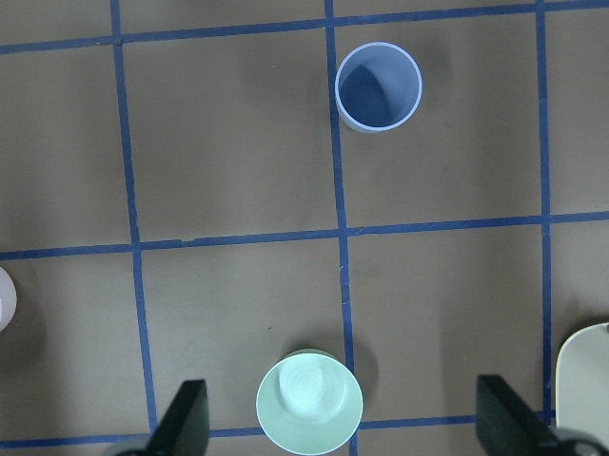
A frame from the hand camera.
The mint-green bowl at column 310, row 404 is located 410 mm from the end effector's fingertips.
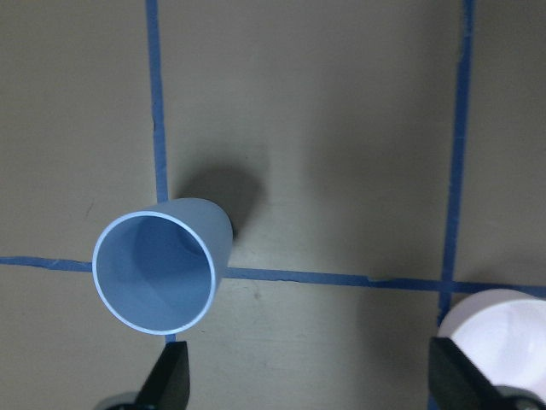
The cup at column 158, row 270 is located 139 mm from the end effector's fingertips.
